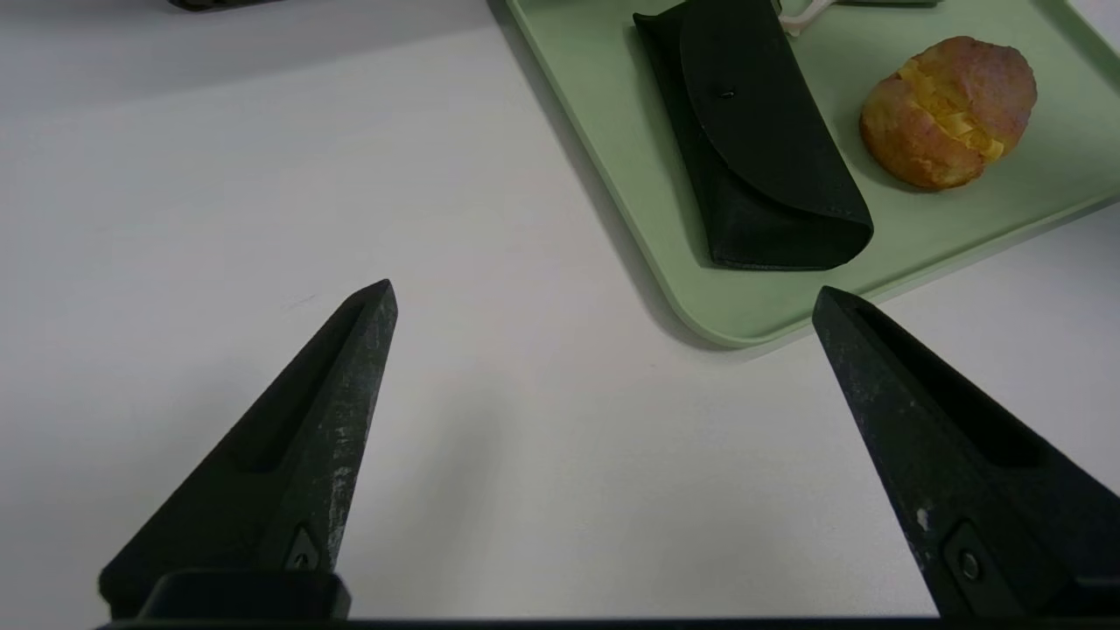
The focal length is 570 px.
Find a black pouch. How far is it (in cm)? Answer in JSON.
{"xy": [760, 157], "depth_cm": 25.8}
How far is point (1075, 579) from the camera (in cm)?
6.2
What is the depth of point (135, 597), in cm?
6.0
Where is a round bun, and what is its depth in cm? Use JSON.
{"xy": [948, 112], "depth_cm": 27.7}
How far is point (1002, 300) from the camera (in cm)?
29.3
